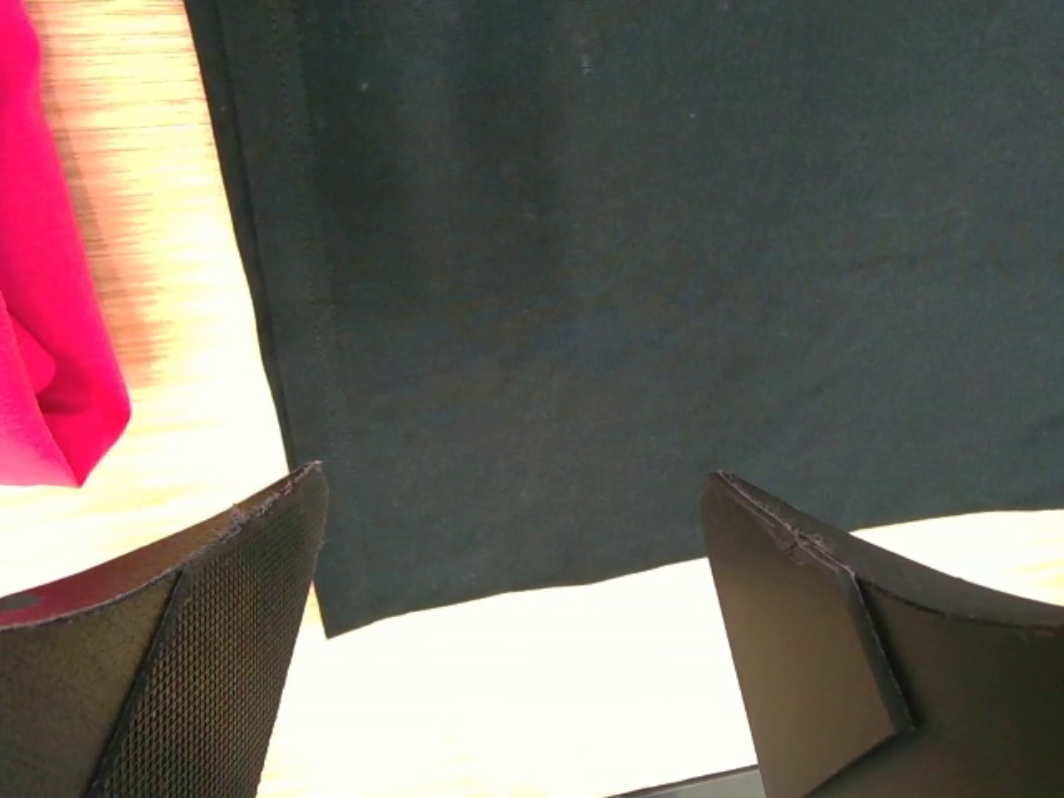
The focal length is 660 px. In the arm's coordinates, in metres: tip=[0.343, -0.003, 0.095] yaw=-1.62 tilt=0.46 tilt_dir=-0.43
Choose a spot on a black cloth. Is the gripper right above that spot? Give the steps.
Black cloth: at (586, 256)
Going straight down, the gripper lands at: (476, 349)
Offset right in the picture ≈ 0.038 m
Offset up in the picture ≈ 0.031 m
Picture right, in the arm's axes = (cos(yaw), sin(yaw)) = (cos(-1.62), sin(-1.62)) = (-0.049, -0.999)
Picture up, in the arm's axes = (-sin(yaw), cos(yaw)) = (0.999, -0.049)
Move = offset right · picture right + offset up · picture up = 0.038 · (-0.049, -0.999) + 0.031 · (0.999, -0.049) = (0.029, -0.039) m
New position = tip + move = (0.343, -0.003) + (0.029, -0.039) = (0.372, -0.042) m
Distance to move = √(0.029² + (-0.039)²) = 0.049 m
Lined up (within 0.02 m)? 0.049 ≥ 0.02, so no
